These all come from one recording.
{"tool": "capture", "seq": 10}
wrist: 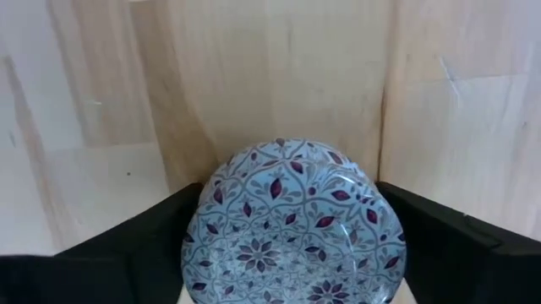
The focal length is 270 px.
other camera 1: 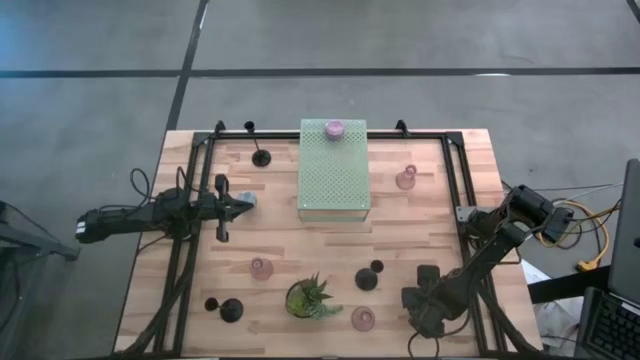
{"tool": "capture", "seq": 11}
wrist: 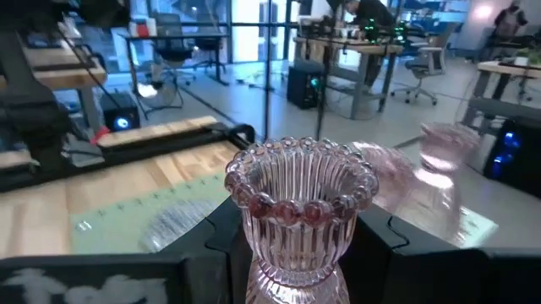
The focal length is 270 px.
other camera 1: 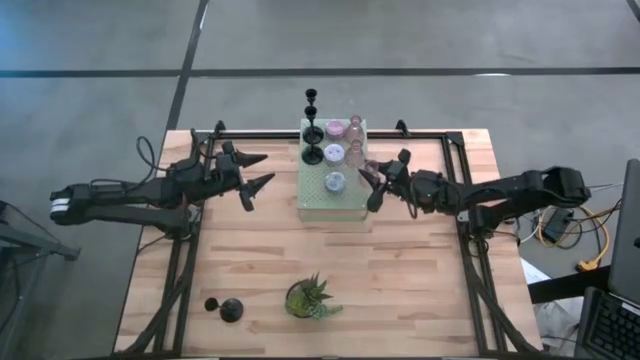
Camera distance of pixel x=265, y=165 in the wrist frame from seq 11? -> Roughly 0.083 m from the viewpoint.
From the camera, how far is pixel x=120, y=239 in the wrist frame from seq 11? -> The camera is 0.220 m from pixel x=120, y=239 in the wrist frame from seq 11.
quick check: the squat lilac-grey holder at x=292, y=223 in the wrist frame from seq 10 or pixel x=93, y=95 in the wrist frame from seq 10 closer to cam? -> That's the squat lilac-grey holder at x=292, y=223 in the wrist frame from seq 10.
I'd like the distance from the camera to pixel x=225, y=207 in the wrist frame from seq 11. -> 0.081 m from the camera.
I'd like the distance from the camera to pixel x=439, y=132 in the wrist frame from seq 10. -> Somewhere near 0.097 m.
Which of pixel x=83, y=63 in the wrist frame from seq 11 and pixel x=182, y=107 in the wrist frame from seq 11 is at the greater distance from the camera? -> Pixel x=182, y=107 in the wrist frame from seq 11, I'd say.
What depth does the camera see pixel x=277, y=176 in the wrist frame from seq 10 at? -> I'd say 0.069 m.
